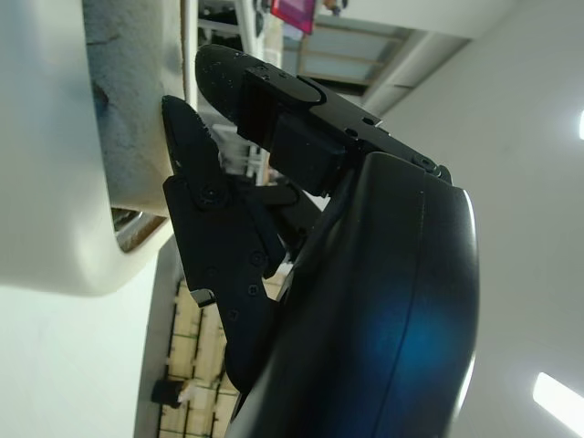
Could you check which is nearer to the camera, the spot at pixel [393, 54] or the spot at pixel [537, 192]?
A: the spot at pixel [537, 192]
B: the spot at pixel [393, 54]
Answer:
A
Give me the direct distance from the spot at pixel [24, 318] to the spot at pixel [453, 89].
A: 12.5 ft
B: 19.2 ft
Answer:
A
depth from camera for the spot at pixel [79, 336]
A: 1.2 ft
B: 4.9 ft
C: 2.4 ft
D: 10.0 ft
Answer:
A
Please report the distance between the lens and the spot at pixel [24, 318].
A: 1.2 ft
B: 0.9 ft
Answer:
B
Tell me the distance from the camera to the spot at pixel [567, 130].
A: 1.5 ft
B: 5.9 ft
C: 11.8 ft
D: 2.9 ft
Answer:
B
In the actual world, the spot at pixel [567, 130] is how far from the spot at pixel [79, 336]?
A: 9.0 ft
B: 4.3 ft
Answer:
A
